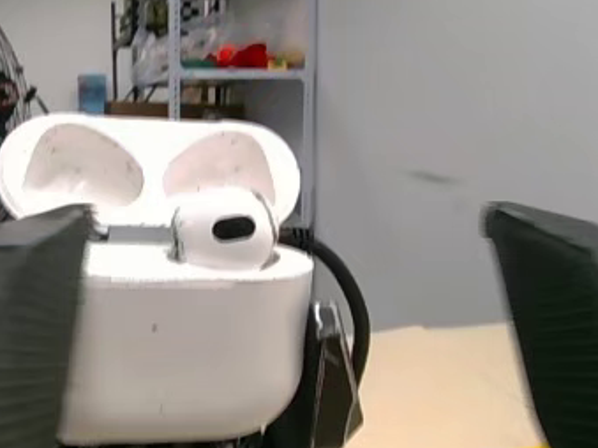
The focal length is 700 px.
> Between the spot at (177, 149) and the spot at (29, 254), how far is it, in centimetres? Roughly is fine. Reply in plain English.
The segment joining the spot at (29, 254) and the spot at (177, 149) has a length of 7 cm.
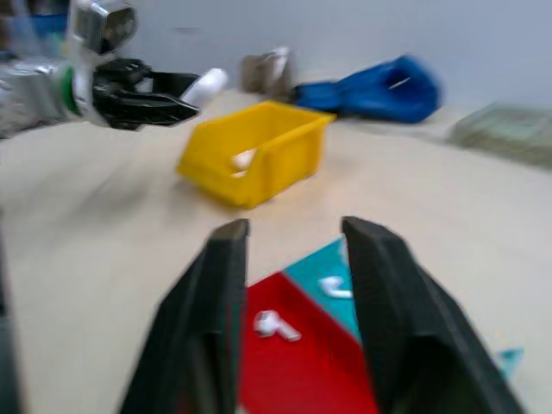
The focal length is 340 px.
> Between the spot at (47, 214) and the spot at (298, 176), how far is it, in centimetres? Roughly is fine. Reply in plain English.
The segment joining the spot at (298, 176) and the spot at (47, 214) has a length of 33 cm.
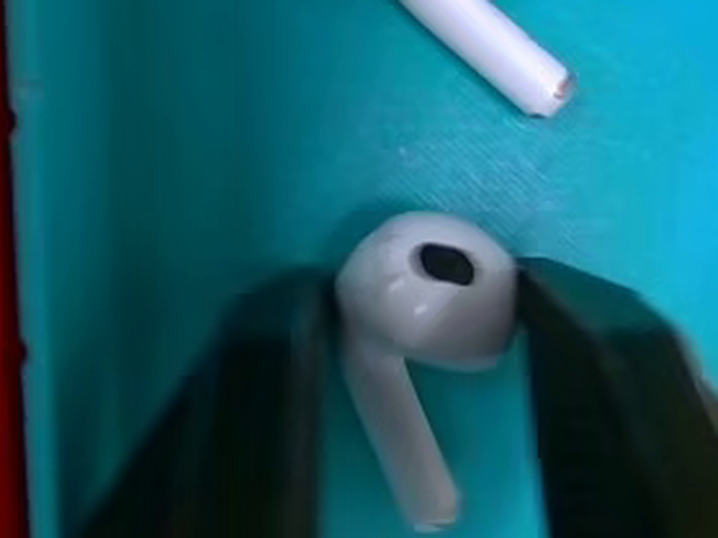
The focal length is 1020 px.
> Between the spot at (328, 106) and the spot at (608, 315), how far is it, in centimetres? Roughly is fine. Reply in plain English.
The segment joining the spot at (608, 315) and the spot at (328, 106) has a length of 4 cm.
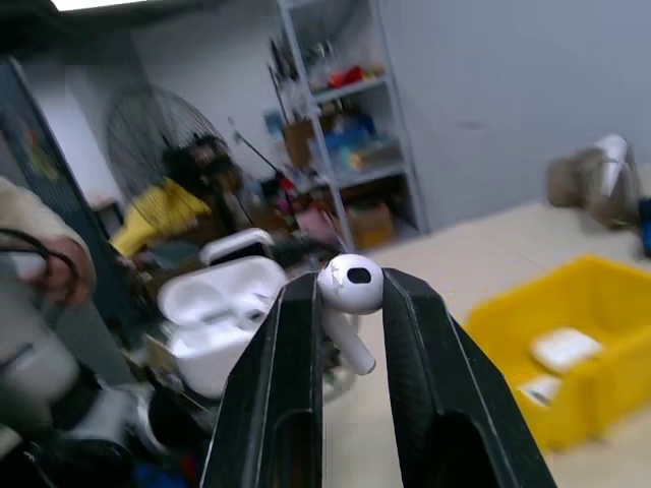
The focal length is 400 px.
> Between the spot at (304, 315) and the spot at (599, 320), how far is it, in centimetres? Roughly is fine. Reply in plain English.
The segment joining the spot at (599, 320) and the spot at (304, 315) has a length of 44 cm.
